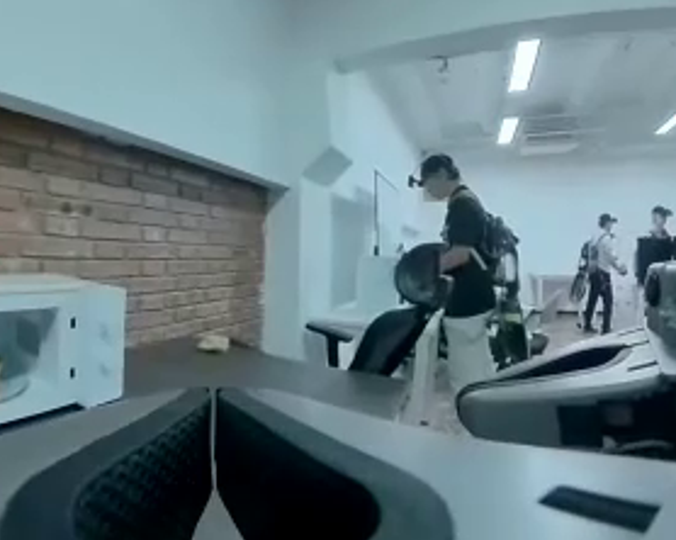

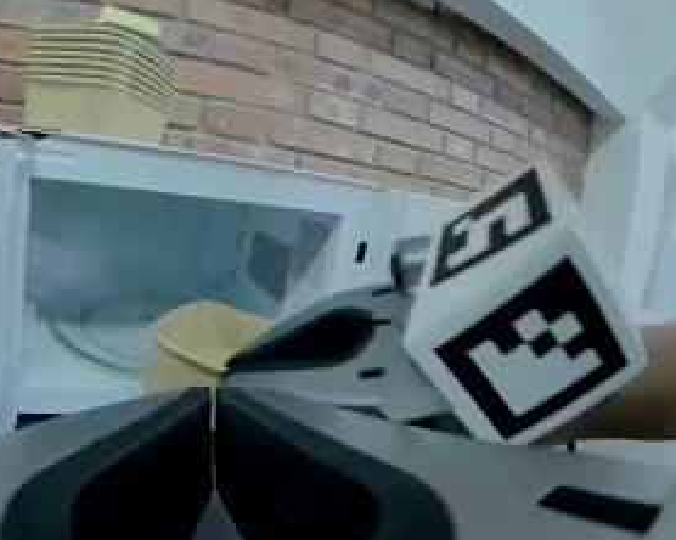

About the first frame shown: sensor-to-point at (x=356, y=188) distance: 2.7 metres
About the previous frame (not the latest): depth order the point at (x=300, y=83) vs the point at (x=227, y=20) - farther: The point at (x=300, y=83)
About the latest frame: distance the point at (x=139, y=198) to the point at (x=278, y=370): 0.4 metres
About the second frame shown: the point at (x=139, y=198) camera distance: 0.5 metres
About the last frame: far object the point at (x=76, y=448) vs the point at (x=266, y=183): The point at (x=266, y=183)
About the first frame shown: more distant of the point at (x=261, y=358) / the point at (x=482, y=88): The point at (x=482, y=88)
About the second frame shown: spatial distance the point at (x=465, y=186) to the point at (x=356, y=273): 0.6 metres
